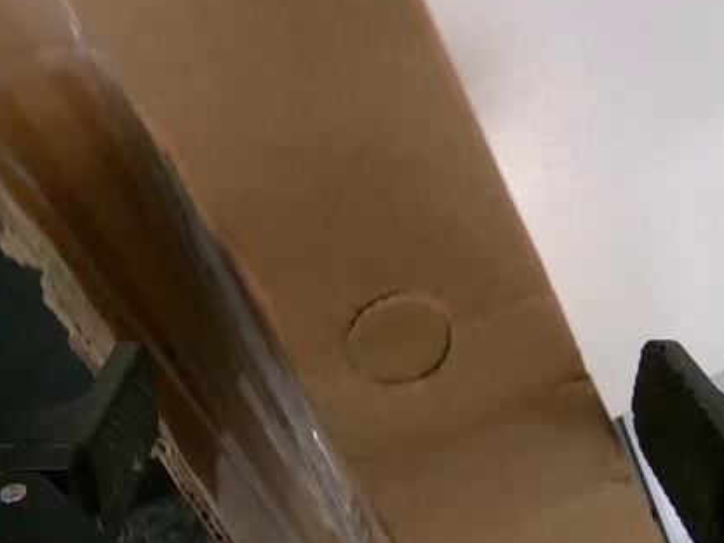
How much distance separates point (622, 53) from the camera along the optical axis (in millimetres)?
360

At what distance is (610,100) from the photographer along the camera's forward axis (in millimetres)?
369

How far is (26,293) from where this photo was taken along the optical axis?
0.453m

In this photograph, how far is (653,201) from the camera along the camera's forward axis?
0.390 m

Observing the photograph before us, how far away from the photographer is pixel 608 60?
361 millimetres

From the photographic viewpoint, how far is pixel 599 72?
0.363 meters
